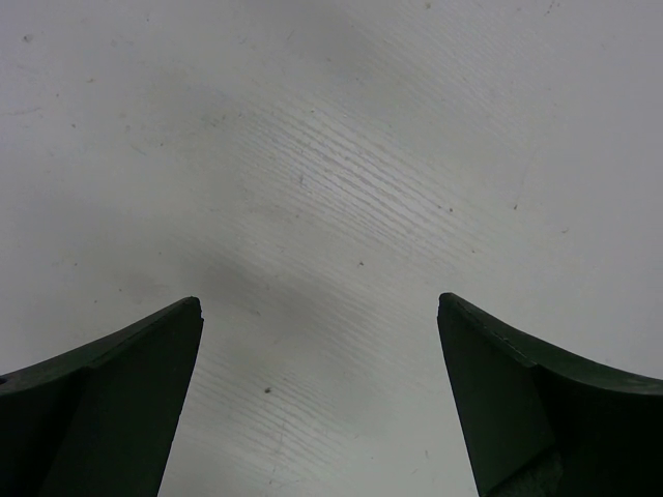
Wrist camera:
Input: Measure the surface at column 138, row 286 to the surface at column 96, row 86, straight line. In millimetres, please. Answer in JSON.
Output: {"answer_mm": 101}
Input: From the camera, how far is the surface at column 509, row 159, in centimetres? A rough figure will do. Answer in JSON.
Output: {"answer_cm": 24}
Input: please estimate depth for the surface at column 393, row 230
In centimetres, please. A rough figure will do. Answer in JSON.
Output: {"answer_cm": 23}
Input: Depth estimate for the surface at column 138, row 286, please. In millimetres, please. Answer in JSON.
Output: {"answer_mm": 210}
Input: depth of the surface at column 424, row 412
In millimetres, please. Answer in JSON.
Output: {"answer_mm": 242}
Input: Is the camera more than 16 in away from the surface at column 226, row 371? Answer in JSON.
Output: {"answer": false}
